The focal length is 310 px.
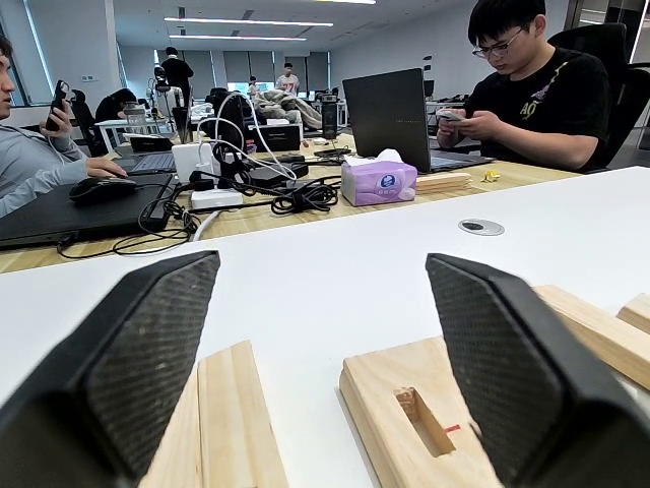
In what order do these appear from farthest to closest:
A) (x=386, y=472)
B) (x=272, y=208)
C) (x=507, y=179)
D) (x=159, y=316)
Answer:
1. (x=507, y=179)
2. (x=272, y=208)
3. (x=386, y=472)
4. (x=159, y=316)

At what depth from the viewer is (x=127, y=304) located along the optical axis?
0.194ft

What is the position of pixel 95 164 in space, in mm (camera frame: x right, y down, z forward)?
(-575, -220, 778)

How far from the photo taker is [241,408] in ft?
0.57

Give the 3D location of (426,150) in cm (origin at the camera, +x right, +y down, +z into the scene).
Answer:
(25.4, -24.9, 76.1)

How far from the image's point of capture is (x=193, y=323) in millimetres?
80

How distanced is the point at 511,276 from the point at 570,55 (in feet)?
4.19

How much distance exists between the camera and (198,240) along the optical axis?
453 mm

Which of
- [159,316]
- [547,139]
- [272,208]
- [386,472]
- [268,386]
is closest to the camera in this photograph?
[159,316]

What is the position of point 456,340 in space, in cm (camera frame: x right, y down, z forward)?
(3.5, 2.3, 8.0)

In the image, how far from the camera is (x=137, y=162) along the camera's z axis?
1025 millimetres

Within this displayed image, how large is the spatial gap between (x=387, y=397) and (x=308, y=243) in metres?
0.27

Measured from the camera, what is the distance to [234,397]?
7.16 inches

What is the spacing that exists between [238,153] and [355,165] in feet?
0.76

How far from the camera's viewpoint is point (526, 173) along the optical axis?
771 mm

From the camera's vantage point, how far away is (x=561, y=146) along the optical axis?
92.1 centimetres

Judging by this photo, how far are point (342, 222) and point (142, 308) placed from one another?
44.0cm

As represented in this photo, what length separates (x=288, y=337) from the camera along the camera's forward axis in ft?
0.84

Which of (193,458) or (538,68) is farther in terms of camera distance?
(538,68)

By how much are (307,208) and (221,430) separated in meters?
0.44

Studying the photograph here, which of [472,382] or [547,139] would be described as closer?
[472,382]

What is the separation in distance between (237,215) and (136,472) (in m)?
0.53

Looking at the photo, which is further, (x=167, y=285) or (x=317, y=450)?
(x=317, y=450)
